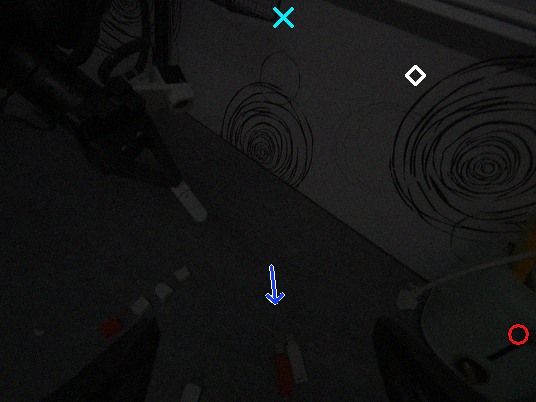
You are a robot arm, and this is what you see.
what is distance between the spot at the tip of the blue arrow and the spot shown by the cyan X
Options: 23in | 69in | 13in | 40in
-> 23in
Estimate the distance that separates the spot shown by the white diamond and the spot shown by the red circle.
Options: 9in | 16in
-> 16in
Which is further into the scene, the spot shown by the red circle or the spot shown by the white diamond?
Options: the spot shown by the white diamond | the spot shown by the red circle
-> the spot shown by the white diamond
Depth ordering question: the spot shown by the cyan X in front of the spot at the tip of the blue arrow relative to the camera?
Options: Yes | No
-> No
